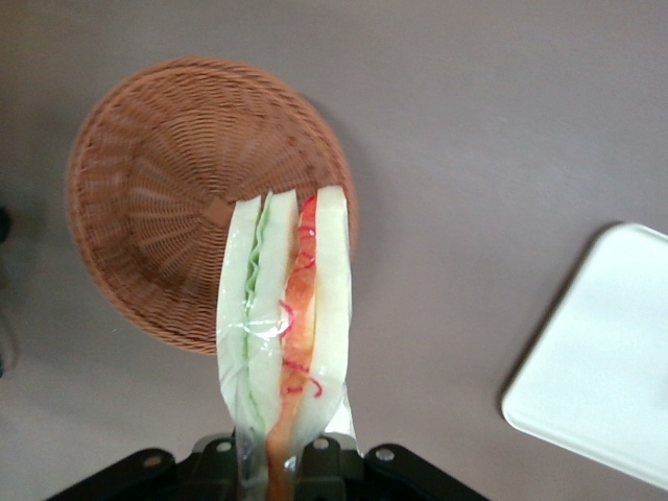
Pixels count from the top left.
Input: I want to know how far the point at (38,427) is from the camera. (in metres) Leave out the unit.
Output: 0.542
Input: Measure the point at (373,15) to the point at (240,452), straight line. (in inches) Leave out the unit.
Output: 16.0
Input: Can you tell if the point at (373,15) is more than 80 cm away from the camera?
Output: no
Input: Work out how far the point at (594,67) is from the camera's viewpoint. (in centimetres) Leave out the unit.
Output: 38.7
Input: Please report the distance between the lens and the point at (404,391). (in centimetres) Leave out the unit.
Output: 48.7
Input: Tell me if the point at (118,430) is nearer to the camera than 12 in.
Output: no
